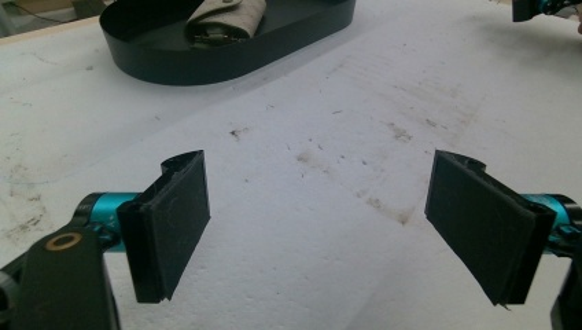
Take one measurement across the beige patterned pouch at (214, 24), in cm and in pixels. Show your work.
Actual span ≈ 6.9 cm
Edges: (187, 24), (258, 24)
Apparent span = 258 - 187 = 71 px
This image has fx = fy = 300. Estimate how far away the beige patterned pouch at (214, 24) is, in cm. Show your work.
Depth = focal length * actual span / apparent span = 300 * 6.9 / 71 = 29.2 cm
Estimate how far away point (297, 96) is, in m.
0.239
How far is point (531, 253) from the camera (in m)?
0.066
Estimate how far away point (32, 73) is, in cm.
24.3
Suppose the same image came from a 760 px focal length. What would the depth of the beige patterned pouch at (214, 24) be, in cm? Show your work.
Depth = focal length * actual span / apparent span = 760 * 6.9 / 71 = 73.9 cm
